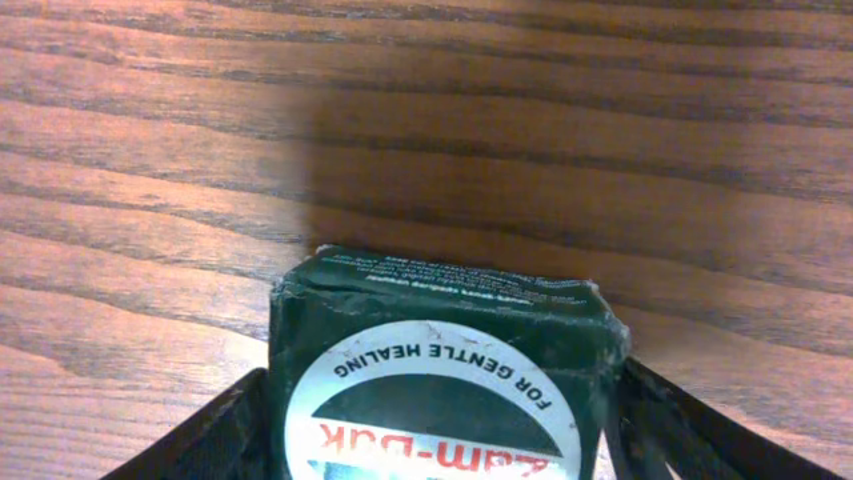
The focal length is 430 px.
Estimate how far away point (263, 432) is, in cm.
8.7
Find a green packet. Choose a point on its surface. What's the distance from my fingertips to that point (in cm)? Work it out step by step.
Where the fingertips would meet: at (421, 397), depth: about 9.5 cm
Green packet: at (445, 364), depth: about 7.4 cm
Ahead = object depth - fingertip depth = 7.4 - 9.5 = -2.1 cm
Right of the fingertips: about 0.4 cm
Down from the fingertips: about -1.3 cm
Straight-line distance = sqrt(ahead^2 + right^2 + down^2) = sqrt((-2.1)^2 + 0.4^2 + (-1.3)^2) = 2.5 cm
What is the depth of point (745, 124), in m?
0.088
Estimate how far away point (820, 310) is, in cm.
9.5
